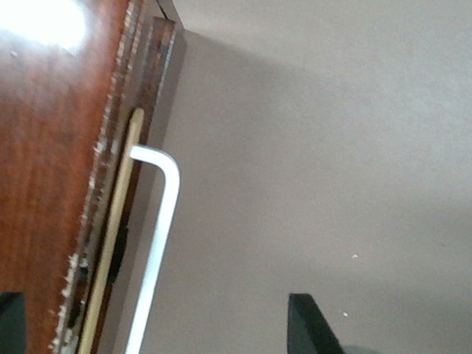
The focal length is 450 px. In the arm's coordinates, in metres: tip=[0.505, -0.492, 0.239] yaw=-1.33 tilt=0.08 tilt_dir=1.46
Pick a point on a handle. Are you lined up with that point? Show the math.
Handle: at (154, 246)
Where the gripper would land: (193, 198)
Offset right in the image ≈ -0.014 m
Offset up in the image ≈ -0.001 m
Image right, in the arm's axes = (cos(yaw), sin(yaw)) = (cos(-1.33), sin(-1.33)) = (0.238, -0.971)
Image up, in the arm's axes = (-sin(yaw), cos(yaw)) = (0.971, 0.238)
Move = offset right × image right + offset up × image up = -0.014 × (0.238, -0.971) + (-0.001) × (0.971, 0.238) = (-0.004, 0.013) m
Target = tip + move = (0.505, -0.492) + (-0.004, 0.013) = (0.501, -0.479) m
Distance to move = √((-0.004)² + 0.013²) = 0.014 m
Lined up (within 0.02 m)? 0.014 < 0.02, so yes
